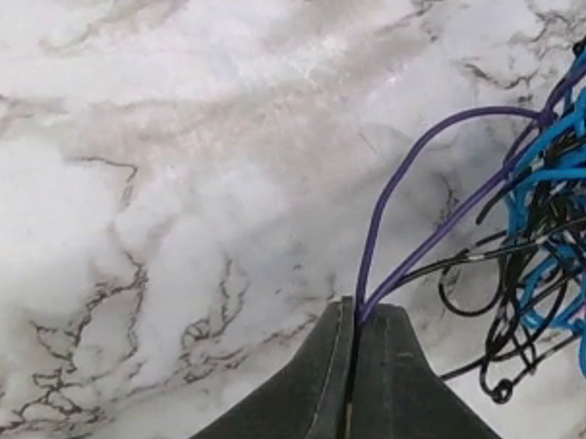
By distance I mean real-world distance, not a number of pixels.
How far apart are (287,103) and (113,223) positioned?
6.2 cm

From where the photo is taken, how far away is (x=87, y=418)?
20.0cm

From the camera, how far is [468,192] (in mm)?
250

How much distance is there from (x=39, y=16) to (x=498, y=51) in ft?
0.484

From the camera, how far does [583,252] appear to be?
0.203m

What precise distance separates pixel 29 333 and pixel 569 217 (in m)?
0.144

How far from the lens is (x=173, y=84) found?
0.716 ft

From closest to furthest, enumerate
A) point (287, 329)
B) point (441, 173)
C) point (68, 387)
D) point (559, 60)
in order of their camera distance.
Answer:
point (68, 387) < point (287, 329) < point (441, 173) < point (559, 60)

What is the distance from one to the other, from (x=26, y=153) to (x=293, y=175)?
2.83 inches

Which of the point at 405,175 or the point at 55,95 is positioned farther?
the point at 405,175

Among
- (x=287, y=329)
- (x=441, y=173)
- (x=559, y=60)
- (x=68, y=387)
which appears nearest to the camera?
(x=68, y=387)

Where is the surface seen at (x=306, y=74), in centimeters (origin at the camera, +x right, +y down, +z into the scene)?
(0.5, -4.4, 23.3)

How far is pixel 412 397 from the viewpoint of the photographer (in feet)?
0.307

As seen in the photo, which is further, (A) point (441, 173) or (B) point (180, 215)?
(A) point (441, 173)

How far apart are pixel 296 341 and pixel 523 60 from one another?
130 millimetres

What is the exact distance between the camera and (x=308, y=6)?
9.29 inches

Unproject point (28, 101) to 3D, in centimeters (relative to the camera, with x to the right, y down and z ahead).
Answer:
(-6.7, -3.0, 20.4)

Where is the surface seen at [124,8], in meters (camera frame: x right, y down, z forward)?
(-0.045, -0.058, 0.216)

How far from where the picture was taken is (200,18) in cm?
22.3

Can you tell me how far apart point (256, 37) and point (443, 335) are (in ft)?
0.359

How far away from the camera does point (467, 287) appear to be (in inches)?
9.68

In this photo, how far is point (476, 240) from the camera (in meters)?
0.249

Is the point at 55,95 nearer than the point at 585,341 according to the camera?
Yes
